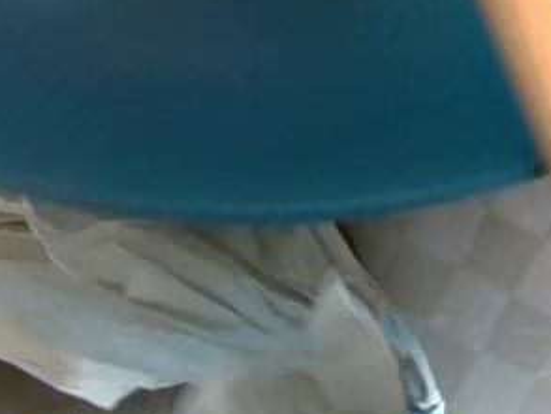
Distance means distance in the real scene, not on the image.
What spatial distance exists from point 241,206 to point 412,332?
0.066 meters

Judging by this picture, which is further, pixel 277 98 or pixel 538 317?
pixel 538 317

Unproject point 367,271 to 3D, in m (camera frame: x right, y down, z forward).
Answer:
(0.017, 0.012, 0.116)

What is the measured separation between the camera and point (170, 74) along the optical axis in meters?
0.097

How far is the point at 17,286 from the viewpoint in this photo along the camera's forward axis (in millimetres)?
96

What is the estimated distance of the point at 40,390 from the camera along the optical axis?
11.3cm

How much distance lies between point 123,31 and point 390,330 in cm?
7.1

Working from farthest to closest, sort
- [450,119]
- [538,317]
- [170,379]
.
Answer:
1. [538,317]
2. [170,379]
3. [450,119]

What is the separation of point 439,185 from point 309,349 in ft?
0.144

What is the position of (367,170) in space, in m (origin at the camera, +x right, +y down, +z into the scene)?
(0.010, -0.004, 0.072)

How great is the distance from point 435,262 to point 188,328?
4.9 centimetres

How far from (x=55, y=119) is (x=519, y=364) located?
0.319 feet

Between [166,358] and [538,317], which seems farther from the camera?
[538,317]

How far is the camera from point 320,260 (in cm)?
10.6

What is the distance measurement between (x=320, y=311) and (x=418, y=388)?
0.103 ft

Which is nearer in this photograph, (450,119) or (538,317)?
(450,119)

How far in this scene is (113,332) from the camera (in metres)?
0.097

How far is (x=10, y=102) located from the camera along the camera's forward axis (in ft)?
0.253

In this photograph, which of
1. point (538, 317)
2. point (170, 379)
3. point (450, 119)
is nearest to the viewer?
point (450, 119)

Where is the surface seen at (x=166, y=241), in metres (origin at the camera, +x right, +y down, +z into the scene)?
(-0.018, 0.006, 0.100)

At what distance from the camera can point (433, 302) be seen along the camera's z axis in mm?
119

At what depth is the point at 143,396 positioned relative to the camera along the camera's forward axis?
11.5 centimetres

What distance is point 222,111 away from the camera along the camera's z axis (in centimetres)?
8.8
